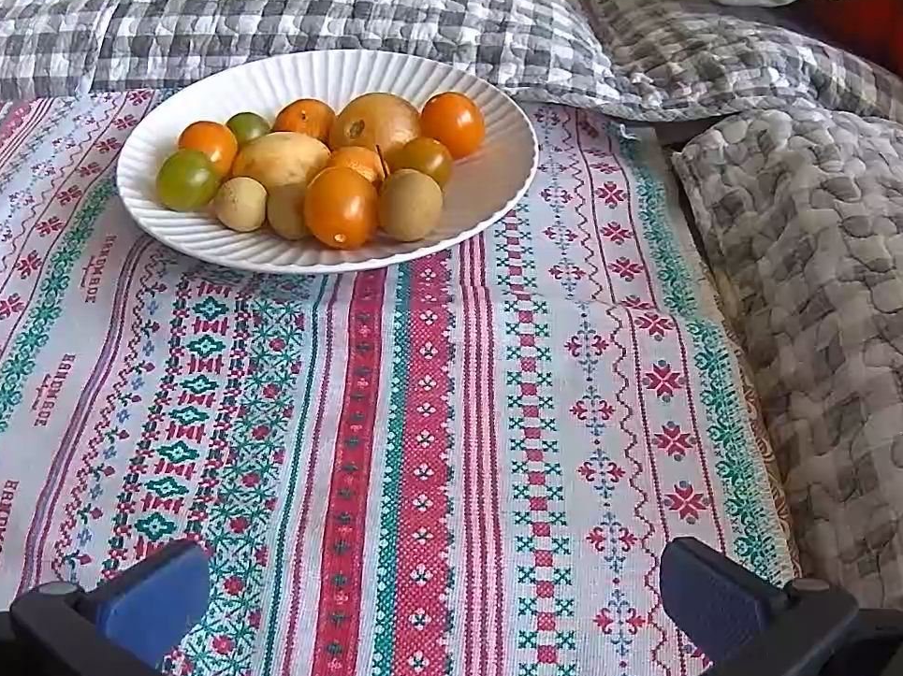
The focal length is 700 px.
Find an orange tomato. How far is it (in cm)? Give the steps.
Position in the image: (338, 196)
Endpoints: (341, 165), (341, 248)
Size in the image = 248 − 165 = 83 px
Physical size ≈ 3.6 cm
Distance = focal length × physical size / size in the image = 700 × 3.6 / 83 = 30.4 cm
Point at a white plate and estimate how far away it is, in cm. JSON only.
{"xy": [484, 188], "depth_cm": 32.2}
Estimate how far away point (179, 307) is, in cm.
29.4
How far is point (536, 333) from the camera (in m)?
0.29
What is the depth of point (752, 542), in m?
0.23
